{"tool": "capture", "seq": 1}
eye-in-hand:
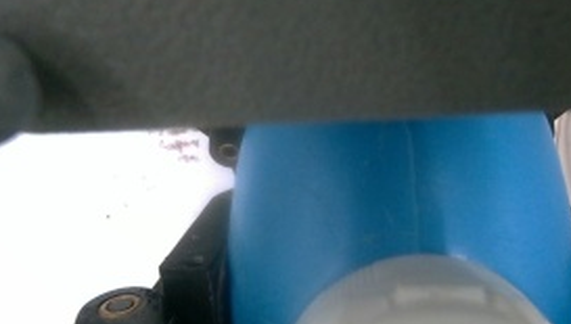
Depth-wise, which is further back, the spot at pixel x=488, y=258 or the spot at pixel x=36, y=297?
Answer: The spot at pixel x=36, y=297 is further.
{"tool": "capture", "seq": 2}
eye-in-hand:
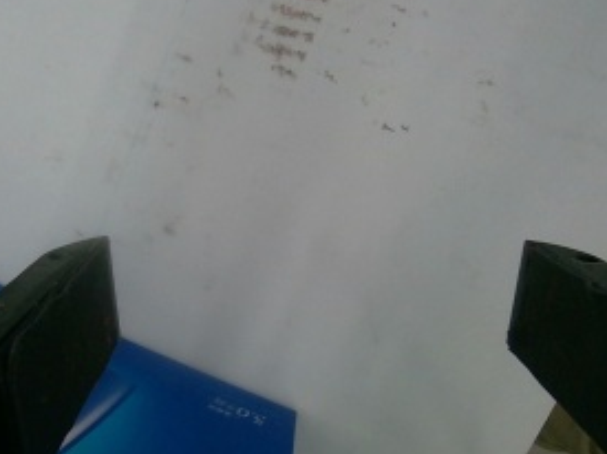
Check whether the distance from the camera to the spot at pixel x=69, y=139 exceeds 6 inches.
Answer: Yep
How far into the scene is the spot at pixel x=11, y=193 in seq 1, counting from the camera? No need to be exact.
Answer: 15 inches from the camera.
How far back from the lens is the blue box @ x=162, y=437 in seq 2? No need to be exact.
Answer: I'd estimate 9 inches.
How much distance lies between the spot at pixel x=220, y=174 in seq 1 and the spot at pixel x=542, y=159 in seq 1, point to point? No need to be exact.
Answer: That's roughly 12 inches.
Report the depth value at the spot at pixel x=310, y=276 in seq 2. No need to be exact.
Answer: The depth is 12 inches.
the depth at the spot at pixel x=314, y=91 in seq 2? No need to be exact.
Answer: The spot at pixel x=314, y=91 in seq 2 sits about 11 inches away.
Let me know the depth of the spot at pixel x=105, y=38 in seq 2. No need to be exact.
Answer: About 11 inches.
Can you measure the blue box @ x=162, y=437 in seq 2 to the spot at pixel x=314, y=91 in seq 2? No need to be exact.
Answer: 8 inches
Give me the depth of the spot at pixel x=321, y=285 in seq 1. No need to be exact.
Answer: The depth is 3 inches.
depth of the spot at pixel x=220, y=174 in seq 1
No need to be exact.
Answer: Approximately 14 inches.
